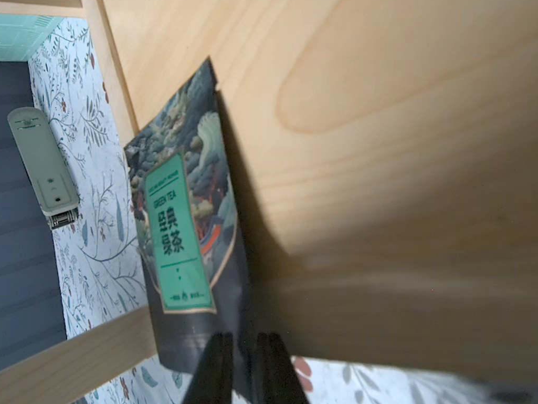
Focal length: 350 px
### If this photo were rotated 180 degrees, which side would the stapler @ (42, 168) be on, left or right?
right

### To line up the gripper with the stapler @ (42, 168), which way, left or right, should the stapler @ (42, 168) be moved in the camera's view?
right

